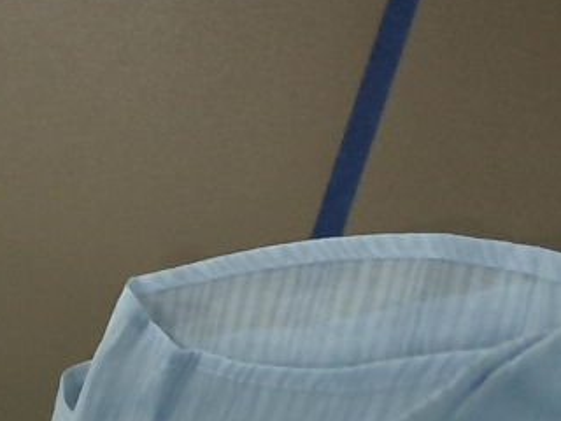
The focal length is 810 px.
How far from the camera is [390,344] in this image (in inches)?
10.54

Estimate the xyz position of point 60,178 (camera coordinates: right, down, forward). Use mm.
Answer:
(-82, -12, 298)

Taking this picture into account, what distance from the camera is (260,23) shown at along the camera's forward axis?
0.947 ft

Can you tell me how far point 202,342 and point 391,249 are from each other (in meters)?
0.070

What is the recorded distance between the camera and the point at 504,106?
270 millimetres

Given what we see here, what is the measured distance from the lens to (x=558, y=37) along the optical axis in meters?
0.269

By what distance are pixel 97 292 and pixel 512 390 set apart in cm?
14.2

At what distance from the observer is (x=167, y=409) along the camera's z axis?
0.275 metres

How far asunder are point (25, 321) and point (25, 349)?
1.1cm

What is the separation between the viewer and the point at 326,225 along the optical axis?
0.903 feet

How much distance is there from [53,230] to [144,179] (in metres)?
0.041

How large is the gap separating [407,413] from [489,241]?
0.060m

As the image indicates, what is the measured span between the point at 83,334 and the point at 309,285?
8.4 cm

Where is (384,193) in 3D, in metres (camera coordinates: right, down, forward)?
(0.034, -0.005, 0.273)

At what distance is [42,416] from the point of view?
0.942 ft

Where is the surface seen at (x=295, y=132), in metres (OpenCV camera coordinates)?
(0.005, -0.027, 0.282)

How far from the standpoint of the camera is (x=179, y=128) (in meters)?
0.290

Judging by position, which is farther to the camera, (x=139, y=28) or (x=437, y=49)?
(x=139, y=28)

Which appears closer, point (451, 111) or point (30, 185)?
point (451, 111)

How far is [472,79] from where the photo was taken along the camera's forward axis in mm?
273
